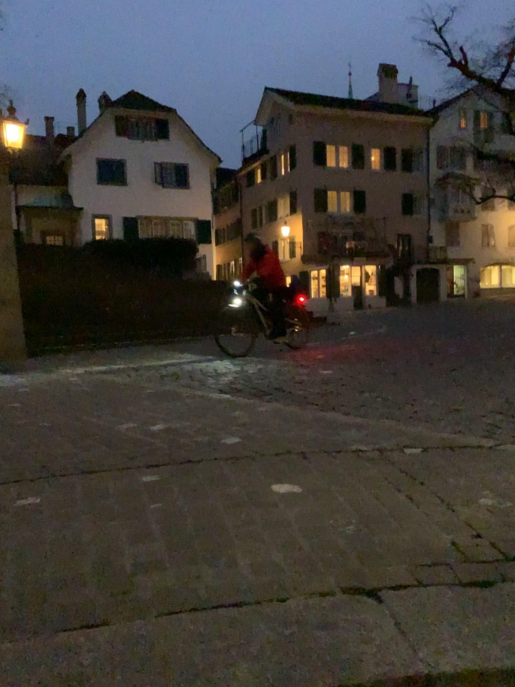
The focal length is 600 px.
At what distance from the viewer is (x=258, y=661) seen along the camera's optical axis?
1083 millimetres

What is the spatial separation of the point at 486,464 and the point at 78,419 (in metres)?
2.48

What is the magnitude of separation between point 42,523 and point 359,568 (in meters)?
1.00

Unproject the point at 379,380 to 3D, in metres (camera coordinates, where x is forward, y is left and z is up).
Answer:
(4.80, -0.98, -0.30)

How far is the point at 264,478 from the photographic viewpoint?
2.35 meters

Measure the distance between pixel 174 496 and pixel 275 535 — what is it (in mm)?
556

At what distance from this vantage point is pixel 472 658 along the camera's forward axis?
43.2 inches

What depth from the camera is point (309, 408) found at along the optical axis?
3946mm

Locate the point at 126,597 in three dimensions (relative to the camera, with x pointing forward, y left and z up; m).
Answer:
(1.33, 0.29, -0.56)

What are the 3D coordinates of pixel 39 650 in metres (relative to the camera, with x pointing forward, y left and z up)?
(1.13, 0.41, -0.58)

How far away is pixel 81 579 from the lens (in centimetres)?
142

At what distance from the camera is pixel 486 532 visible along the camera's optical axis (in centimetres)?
166

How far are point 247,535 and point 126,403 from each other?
282 centimetres

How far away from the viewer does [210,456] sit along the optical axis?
278 cm

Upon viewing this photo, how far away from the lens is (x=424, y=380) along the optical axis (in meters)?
4.69

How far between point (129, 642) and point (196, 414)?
108 inches

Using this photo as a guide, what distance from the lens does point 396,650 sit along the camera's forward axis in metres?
1.11

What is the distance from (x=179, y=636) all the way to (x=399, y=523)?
2.69 feet
